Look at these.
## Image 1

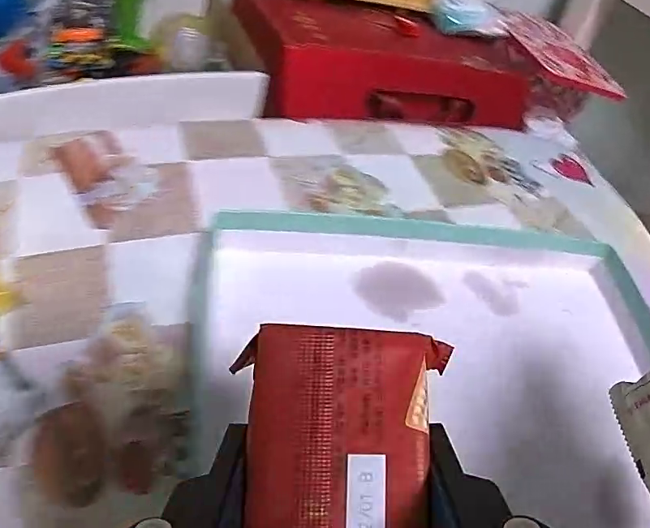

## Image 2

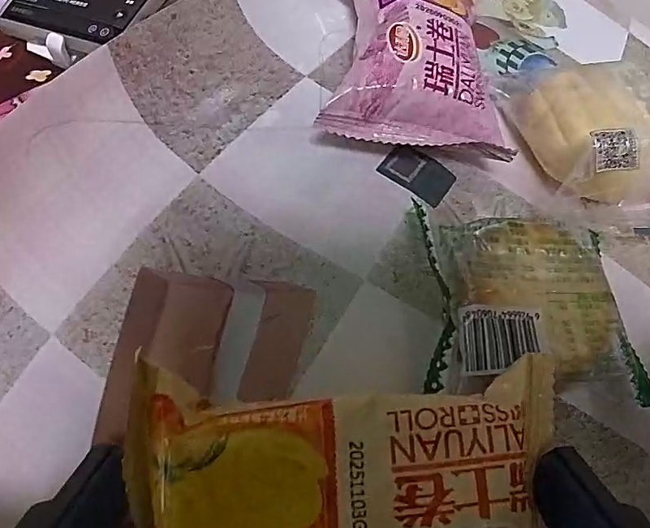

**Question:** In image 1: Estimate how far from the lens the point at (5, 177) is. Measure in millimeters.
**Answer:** 293 millimetres

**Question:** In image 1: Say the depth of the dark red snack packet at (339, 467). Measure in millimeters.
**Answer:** 98 millimetres

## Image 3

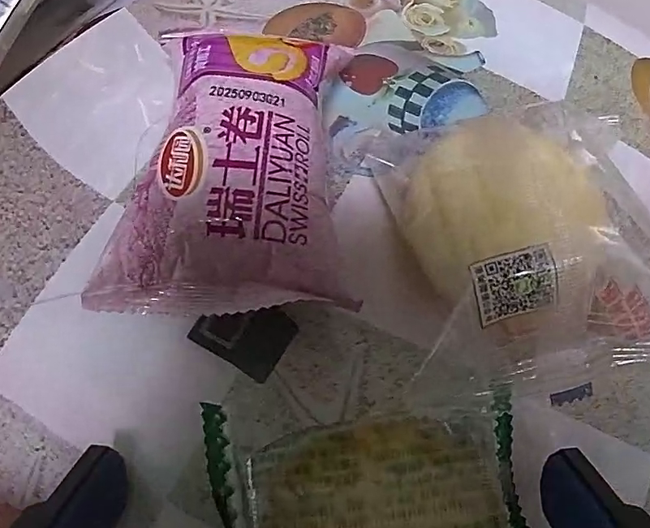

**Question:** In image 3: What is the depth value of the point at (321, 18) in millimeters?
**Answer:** 203 millimetres

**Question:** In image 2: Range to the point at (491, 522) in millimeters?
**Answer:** 86 millimetres

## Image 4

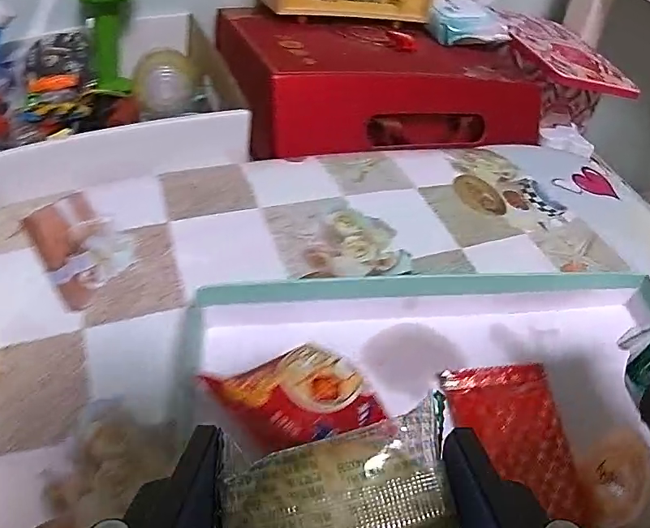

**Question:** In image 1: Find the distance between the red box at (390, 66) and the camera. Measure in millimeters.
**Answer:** 501 millimetres

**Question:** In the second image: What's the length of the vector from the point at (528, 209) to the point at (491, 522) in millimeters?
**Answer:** 123 millimetres

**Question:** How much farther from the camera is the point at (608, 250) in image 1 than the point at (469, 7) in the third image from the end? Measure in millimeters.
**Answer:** 98 millimetres

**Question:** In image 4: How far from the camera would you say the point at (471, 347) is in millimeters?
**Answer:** 270 millimetres

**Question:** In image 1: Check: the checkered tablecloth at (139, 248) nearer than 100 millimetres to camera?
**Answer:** no

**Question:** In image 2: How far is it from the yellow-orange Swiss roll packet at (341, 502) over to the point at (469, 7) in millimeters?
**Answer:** 260 millimetres

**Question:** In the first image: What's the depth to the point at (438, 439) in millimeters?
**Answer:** 109 millimetres

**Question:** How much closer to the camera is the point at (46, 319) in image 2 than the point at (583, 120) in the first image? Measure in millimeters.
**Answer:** 964 millimetres

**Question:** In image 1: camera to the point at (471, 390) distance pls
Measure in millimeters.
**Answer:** 264 millimetres

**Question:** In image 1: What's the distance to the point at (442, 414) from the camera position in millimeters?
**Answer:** 250 millimetres

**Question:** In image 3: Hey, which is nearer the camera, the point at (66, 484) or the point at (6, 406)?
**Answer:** the point at (66, 484)

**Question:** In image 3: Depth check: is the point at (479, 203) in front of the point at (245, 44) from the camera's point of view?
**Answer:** yes

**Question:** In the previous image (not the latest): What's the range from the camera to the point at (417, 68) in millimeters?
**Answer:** 193 millimetres

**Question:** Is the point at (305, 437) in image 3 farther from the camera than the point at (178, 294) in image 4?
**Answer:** no

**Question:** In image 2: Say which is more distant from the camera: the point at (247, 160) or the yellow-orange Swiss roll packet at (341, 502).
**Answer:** the point at (247, 160)

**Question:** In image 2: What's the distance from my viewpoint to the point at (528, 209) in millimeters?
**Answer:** 176 millimetres

